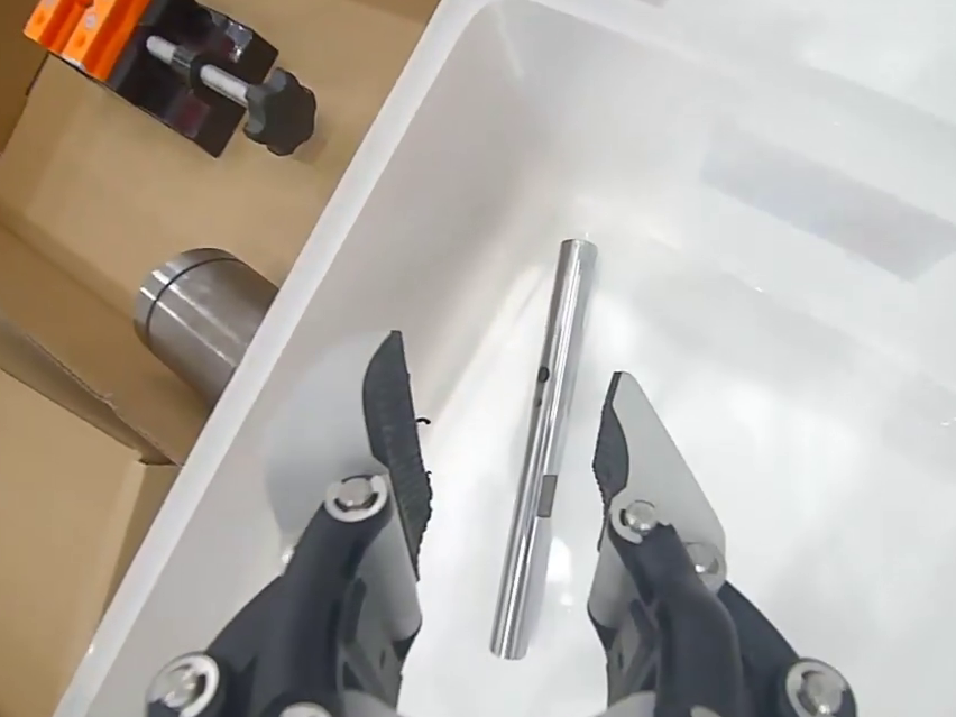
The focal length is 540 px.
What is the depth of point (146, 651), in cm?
14.8
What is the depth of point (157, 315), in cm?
19.7
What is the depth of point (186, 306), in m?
0.195
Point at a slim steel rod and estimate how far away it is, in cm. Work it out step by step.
Location: (542, 451)
Endpoints: (508, 659), (583, 240)
Apparent size = sqrt((583 - 508)^2 + (659 - 240)^2) = 426 px
Actual size ≈ 15.7 cm
Depth = focal length * actual size / apparent size = 540 * 15.7 / 426 = 19.9 cm
